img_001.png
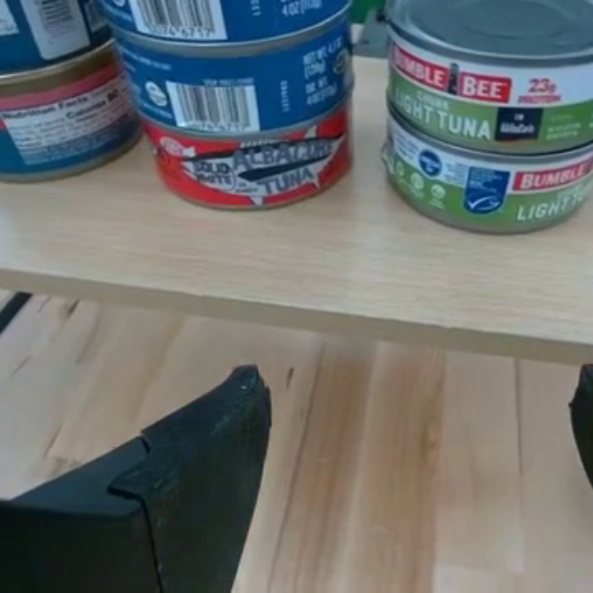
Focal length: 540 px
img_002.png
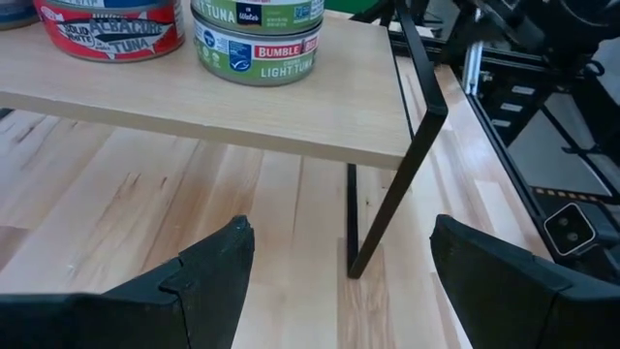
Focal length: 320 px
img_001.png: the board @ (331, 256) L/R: left
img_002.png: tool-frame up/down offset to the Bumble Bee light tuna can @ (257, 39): up: 7.0cm
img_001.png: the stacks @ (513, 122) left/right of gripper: right
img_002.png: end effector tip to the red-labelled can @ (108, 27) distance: 20.6cm
